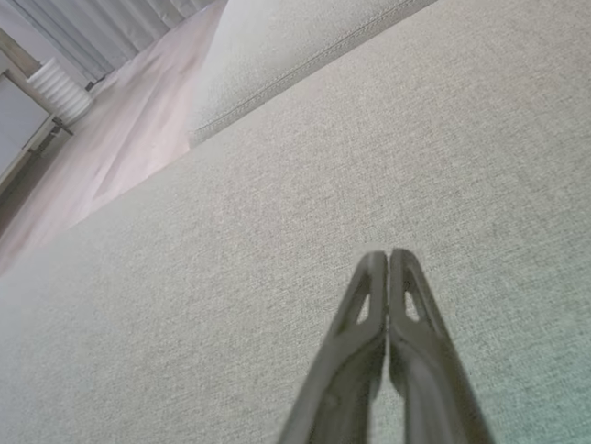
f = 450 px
Q1. Hey, which is nearer the camera, point 340,249 or point 580,316?
A1. point 580,316

Q2. distance camera point 168,74
(in millimetres)
A2. approximately 2636 mm

Q3. Depth-wise, which is further back, point 314,434 or point 58,76?
A3. point 58,76

Q4. What's the depth of point 191,377 in this frame? (in millimetres)
A4. approximately 232 mm

Q5. How far is point 60,347 away from point 314,434? (in millimetres)
A5. approximately 319 mm

